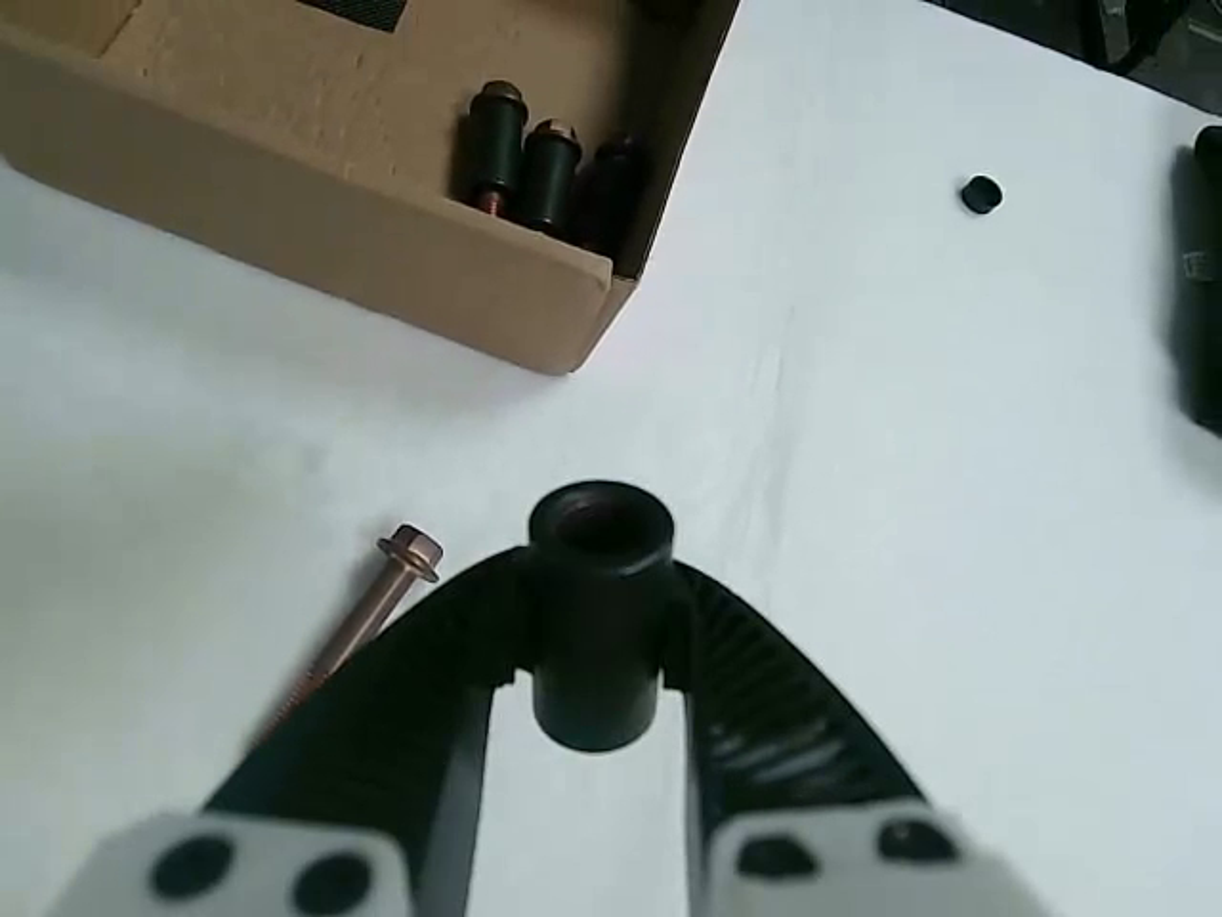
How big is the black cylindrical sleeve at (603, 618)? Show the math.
True size ≈ 4.2 cm
Opposite edges: (601, 482), (606, 751)
Size in the image = √((606 − 601)² + (751 − 482)²) = 269 px
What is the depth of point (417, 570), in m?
0.240
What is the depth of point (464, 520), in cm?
26.2
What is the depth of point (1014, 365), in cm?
34.1
